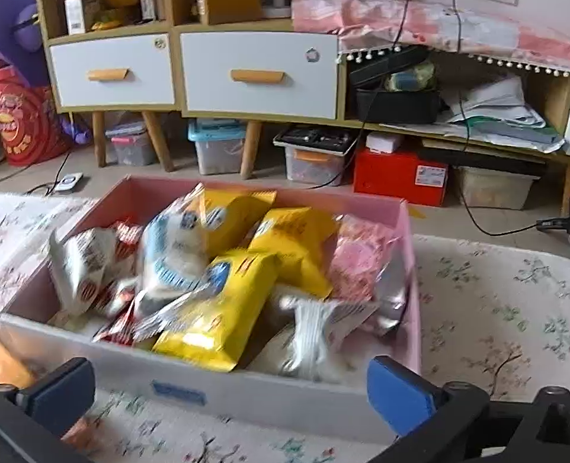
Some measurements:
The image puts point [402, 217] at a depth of 34.6 centimeters.
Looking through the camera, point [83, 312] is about 24.9 centimeters away.
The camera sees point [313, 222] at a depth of 32.5 centimeters.
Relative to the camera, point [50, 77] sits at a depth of 104.0 centimeters.
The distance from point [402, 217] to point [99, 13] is 105.6 centimeters.
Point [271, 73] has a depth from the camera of 94.1 centimeters.
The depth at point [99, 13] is 101.2 centimeters.
